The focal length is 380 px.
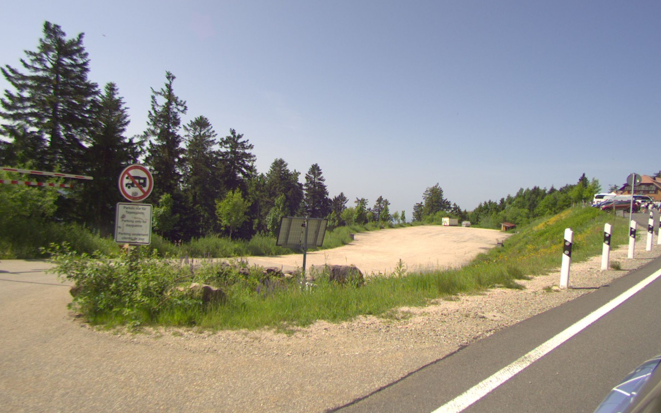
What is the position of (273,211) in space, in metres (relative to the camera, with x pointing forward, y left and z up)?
(37.74, 5.72, -0.51)

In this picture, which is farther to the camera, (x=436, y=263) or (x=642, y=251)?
(x=436, y=263)

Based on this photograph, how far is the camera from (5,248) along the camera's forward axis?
514 inches

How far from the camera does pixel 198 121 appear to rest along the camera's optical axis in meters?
64.0

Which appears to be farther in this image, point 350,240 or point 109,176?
point 350,240

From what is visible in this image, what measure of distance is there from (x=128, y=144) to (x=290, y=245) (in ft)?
114

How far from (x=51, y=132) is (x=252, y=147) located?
33751 millimetres

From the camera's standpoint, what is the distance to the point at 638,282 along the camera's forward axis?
735 cm

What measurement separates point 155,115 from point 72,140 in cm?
1250

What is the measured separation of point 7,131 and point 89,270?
1711 inches

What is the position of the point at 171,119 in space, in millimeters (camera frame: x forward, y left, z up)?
(50370, 21330, 11249)

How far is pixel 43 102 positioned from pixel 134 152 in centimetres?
921

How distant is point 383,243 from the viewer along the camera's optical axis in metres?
55.9

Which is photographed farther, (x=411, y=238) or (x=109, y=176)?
(x=411, y=238)

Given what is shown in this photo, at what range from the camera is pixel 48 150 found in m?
37.9

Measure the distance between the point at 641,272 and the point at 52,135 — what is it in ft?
158

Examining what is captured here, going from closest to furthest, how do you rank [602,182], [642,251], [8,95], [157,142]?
[642,251] < [8,95] < [157,142] < [602,182]

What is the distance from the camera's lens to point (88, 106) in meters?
40.7

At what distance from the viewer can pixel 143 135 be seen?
48.9 metres

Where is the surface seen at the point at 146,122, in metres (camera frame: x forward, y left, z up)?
(49.71, 24.38, 10.73)

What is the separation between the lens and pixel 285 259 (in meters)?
28.7

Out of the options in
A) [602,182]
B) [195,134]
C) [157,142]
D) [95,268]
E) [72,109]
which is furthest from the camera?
[195,134]

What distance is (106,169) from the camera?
1641 inches
